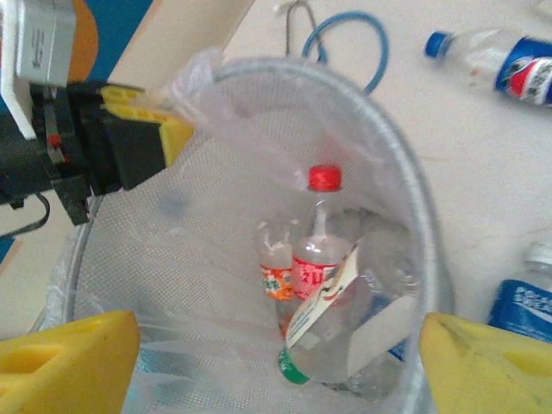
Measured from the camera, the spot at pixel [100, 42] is 22.4 inches away.
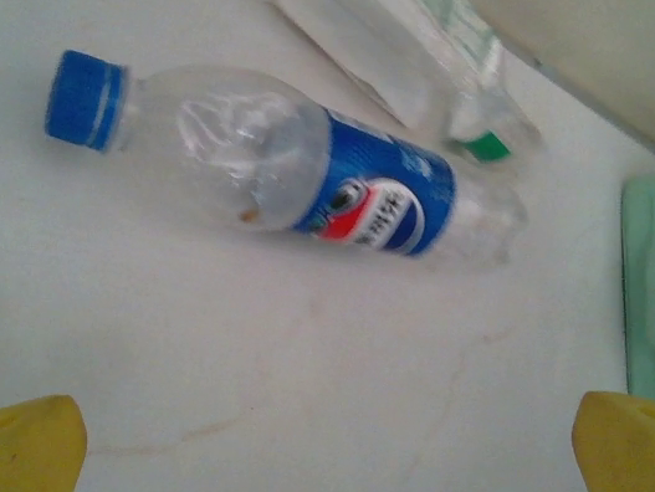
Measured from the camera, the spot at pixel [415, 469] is 11.2 inches away.
